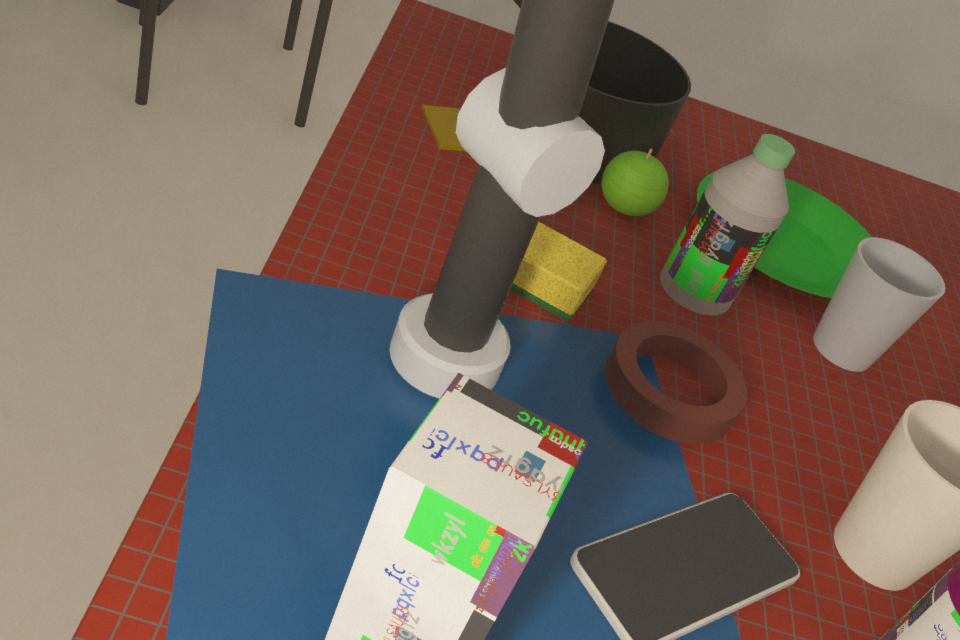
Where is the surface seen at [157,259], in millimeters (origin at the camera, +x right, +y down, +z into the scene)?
(-649, -122, 2067)

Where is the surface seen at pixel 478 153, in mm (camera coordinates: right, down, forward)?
(-1, -102, 627)

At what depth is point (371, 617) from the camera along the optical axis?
0.47 meters

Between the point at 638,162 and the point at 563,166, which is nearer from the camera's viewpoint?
the point at 563,166

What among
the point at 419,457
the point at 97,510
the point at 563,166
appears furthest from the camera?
the point at 97,510

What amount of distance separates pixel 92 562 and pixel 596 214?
1.01 m

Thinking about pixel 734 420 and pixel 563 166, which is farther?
pixel 734 420

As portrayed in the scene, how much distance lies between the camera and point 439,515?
41.1 centimetres

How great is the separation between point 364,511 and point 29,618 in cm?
103.6

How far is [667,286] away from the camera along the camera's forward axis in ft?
2.98

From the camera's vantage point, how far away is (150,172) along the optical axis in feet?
7.43

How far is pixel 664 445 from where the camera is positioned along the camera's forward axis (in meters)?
0.76

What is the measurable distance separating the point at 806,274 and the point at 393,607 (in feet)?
2.20

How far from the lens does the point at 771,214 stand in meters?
0.84

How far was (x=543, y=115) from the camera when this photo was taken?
0.59 meters

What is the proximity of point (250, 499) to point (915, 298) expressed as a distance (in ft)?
1.81

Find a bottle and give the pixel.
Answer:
(729, 229)

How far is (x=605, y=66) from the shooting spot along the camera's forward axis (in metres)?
1.10
